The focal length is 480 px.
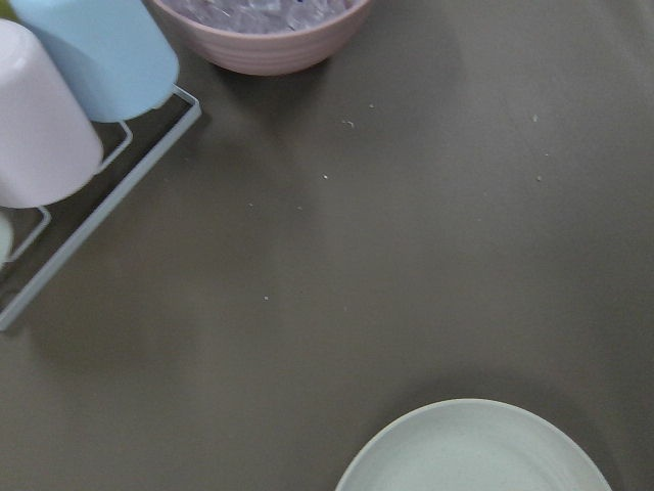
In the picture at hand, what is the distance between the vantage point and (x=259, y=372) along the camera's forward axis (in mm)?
302

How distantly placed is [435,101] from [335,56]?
0.283 feet

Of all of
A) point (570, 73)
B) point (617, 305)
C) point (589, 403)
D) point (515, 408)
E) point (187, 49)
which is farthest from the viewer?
point (570, 73)

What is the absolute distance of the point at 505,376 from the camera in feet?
1.04

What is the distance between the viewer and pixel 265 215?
332mm

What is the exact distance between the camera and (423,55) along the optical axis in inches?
15.05

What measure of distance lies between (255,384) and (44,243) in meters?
0.17

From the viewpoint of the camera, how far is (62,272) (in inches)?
12.15

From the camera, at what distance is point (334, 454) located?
29.2cm

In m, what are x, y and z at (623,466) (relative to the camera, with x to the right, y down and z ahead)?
(0.192, 0.142, 0.306)

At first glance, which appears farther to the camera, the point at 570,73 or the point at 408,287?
the point at 570,73

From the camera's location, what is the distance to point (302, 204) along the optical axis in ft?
1.10

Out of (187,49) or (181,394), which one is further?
(187,49)

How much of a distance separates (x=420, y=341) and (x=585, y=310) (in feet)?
0.40

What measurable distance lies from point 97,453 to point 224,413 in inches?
2.99

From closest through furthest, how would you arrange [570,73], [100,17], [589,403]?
[100,17] → [589,403] → [570,73]

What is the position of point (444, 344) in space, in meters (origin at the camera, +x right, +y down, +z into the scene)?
(0.078, 0.064, 0.318)

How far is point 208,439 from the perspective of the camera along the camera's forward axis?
288 mm

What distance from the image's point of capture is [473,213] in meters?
0.35

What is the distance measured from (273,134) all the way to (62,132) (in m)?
0.15

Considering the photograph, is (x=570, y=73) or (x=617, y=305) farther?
(x=570, y=73)

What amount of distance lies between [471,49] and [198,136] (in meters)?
0.23

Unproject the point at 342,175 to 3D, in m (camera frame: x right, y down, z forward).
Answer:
(0.011, -0.053, 0.346)
